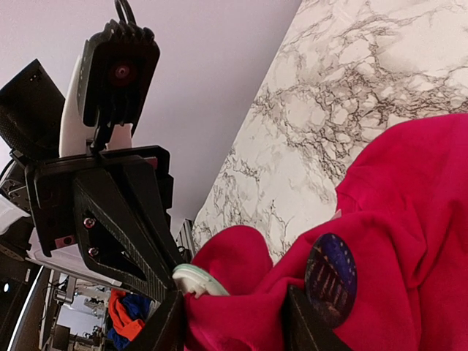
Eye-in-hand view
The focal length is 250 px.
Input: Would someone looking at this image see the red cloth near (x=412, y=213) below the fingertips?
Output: No.
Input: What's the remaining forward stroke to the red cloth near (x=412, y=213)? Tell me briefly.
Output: 2.3 inches ahead.
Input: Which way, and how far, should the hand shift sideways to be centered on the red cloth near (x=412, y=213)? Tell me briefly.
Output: Maybe 5.2 inches to the right.
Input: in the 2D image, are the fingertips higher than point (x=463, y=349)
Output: Yes.
